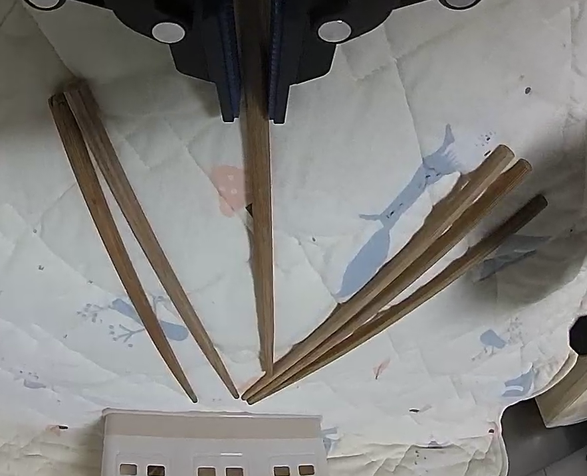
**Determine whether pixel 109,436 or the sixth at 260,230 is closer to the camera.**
The sixth at 260,230 is closer to the camera.

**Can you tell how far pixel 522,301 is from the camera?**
Estimated at 259 mm.

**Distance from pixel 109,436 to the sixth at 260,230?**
244 mm or so.

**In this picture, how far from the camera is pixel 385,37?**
Close to 115 mm.

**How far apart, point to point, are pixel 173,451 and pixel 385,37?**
313 mm or so.

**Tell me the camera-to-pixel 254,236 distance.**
Around 168 mm.

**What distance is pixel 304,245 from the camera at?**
It's about 179 mm away.

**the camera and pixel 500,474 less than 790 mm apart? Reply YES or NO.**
YES.

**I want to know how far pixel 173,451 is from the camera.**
Close to 284 mm.

